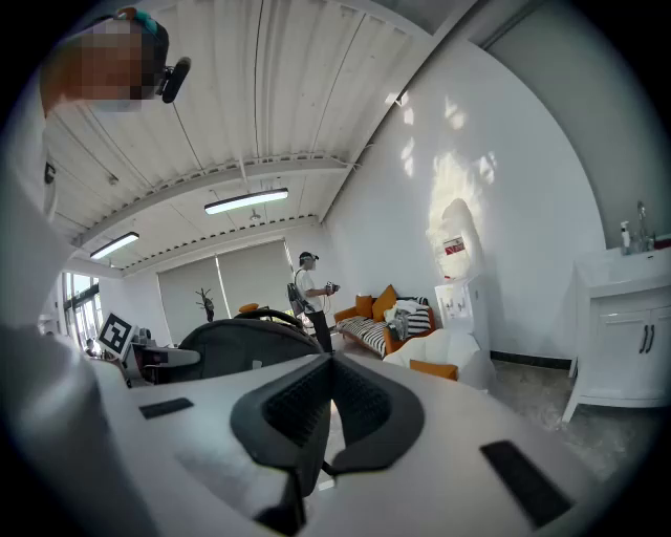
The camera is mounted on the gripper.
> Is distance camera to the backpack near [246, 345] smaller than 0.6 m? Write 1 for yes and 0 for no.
1
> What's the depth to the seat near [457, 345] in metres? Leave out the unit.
0.878
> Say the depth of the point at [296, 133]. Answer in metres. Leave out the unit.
1.452
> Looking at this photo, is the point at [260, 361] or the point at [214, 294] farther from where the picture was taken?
point at [214, 294]
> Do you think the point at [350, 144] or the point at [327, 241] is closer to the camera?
point at [350, 144]
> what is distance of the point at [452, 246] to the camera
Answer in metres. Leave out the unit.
1.019
